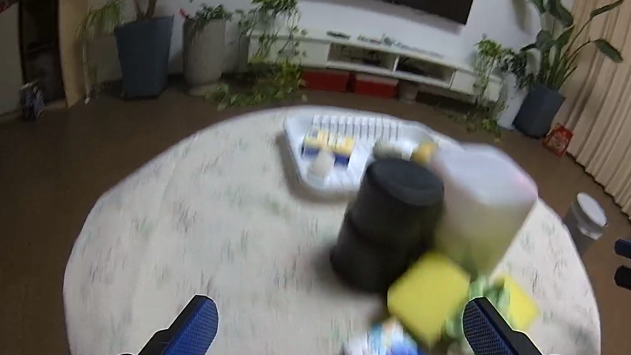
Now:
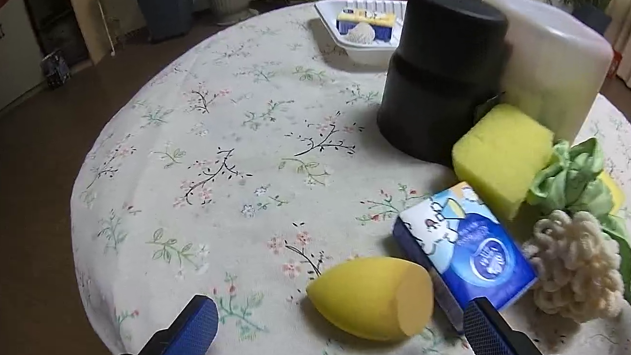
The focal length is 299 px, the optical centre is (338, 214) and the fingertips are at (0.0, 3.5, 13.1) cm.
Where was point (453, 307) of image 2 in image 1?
out of view
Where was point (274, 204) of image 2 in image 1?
[250, 330]
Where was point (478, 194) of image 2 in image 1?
[405, 328]
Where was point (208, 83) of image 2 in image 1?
[187, 201]
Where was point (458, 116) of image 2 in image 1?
[396, 263]
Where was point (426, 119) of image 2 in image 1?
[368, 268]
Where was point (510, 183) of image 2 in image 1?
[430, 322]
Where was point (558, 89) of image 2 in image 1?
[482, 237]
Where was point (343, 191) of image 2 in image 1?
[302, 323]
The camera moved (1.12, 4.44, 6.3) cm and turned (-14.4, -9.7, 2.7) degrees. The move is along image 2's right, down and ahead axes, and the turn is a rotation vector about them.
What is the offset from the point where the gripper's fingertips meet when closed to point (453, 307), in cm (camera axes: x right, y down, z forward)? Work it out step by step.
Same point in image 1: out of view, so can't triangulate
Estimated depth ≈ 13.7 cm
Right of the camera ≈ 5.7 cm
Down from the camera ≈ 4.7 cm
From the fingertips = (right, down, depth) - fingertips = (5.7, 4.7, 13.7) - (0.0, 3.5, 13.1) = (5.7, 1.2, 0.6) cm
Would closing now pinch that exact spot? no
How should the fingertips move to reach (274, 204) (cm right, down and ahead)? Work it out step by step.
Same point in image 1: (250, 330)
Lens distortion: too large to triangulate
Estimated depth ≈ 18.6 cm
Right of the camera = (x - centre x) * depth / focal length = (274 - 338) * 18.6 / 299 = -4.0 cm
Down from the camera = (y - centre y) * depth / focal length = (204 - 214) * 18.6 / 299 = -0.6 cm
From the fingertips = (right, down, depth) - fingertips = (-4.0, -0.6, 18.6) - (0.0, 3.5, 13.1) = (-4.0, -4.1, 5.5) cm
Would closing now pinch that exact spot? no
